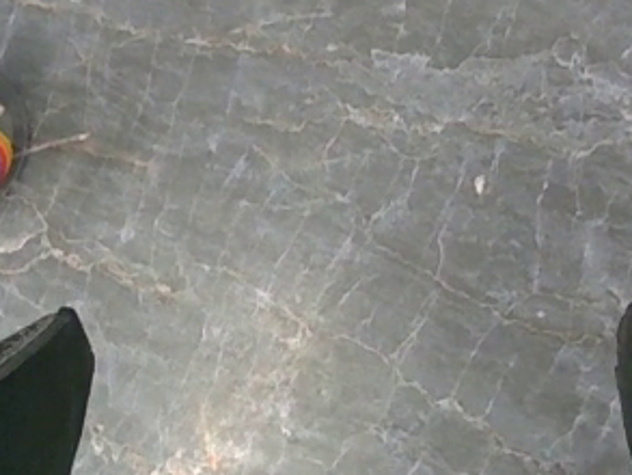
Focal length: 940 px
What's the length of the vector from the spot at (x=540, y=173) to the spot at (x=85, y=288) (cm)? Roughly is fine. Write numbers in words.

sixteen centimetres

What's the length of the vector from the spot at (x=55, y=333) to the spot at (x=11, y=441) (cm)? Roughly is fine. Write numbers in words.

two centimetres

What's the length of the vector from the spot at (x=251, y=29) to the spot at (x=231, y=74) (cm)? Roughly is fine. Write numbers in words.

two centimetres

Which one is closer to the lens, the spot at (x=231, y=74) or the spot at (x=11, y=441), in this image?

the spot at (x=11, y=441)

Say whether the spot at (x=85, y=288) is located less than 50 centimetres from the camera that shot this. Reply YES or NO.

YES

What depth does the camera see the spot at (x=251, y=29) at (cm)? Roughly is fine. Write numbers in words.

thirty-three centimetres

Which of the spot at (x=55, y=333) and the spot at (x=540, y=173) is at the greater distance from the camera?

the spot at (x=540, y=173)

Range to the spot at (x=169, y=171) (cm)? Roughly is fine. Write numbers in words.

thirty-two centimetres

